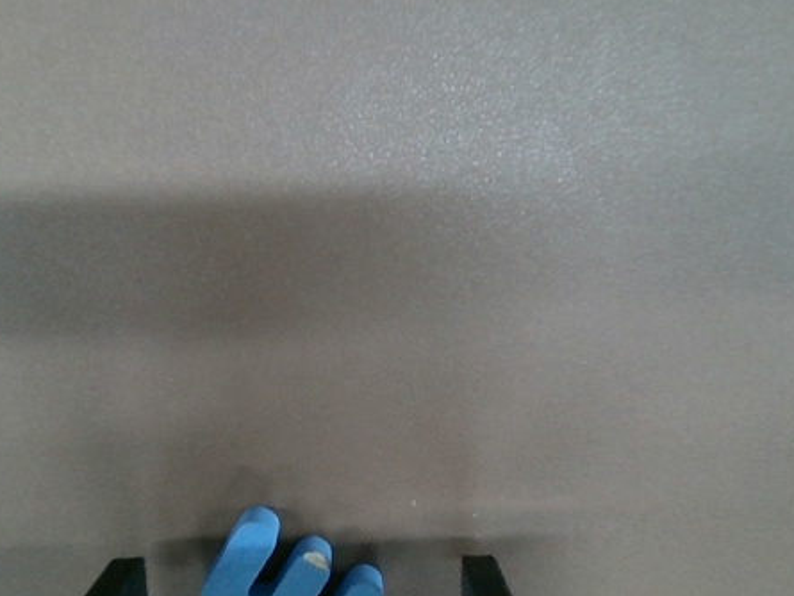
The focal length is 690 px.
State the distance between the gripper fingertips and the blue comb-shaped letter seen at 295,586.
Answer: Looks like 1.7 cm.
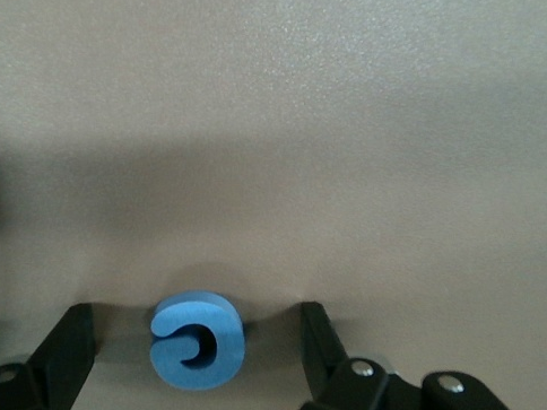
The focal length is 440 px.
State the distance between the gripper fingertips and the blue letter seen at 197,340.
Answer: Looks like 2.1 cm.
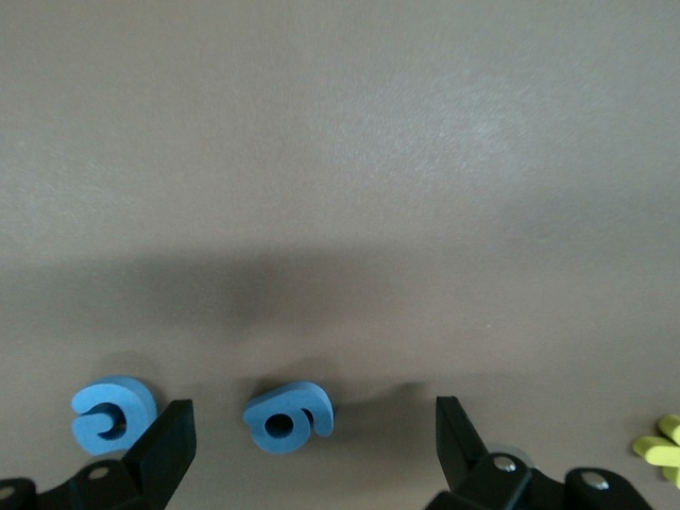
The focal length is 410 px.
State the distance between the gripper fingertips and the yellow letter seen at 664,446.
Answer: Looks like 13.6 cm.
